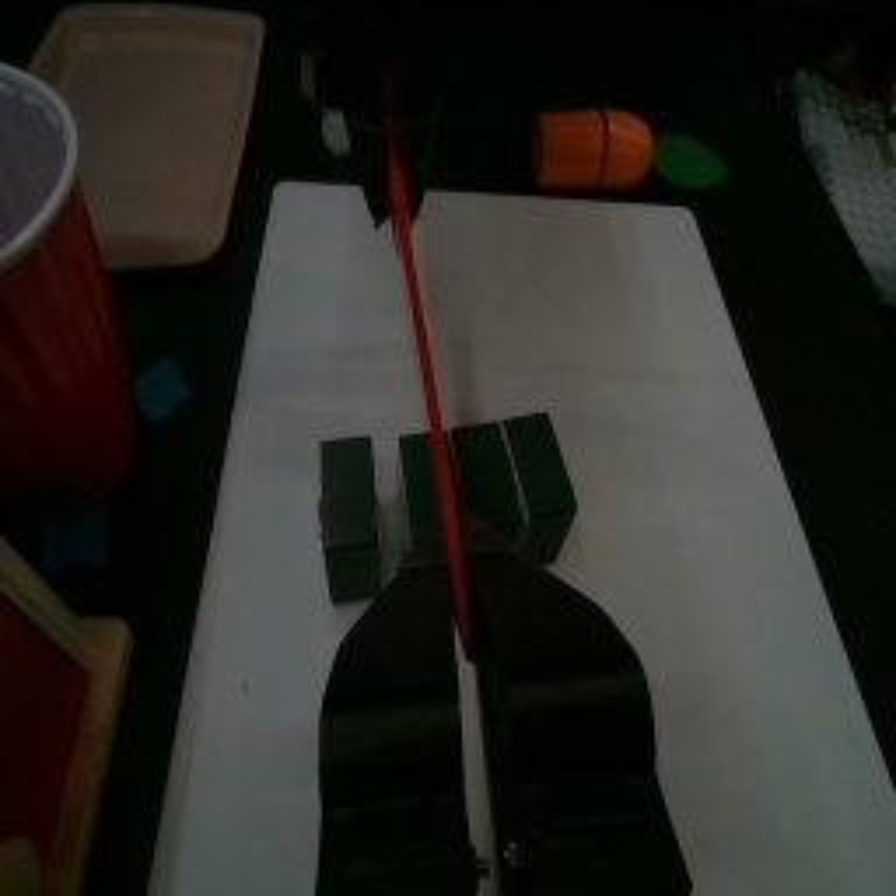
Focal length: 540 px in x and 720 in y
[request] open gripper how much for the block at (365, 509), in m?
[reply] ~0.019m
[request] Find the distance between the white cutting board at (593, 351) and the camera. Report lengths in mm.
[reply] ~297mm
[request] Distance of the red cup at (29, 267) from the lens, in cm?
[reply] ~16.7cm
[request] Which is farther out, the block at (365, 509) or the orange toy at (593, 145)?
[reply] the orange toy
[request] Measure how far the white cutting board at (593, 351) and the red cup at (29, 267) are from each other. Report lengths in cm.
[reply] ~24.8cm
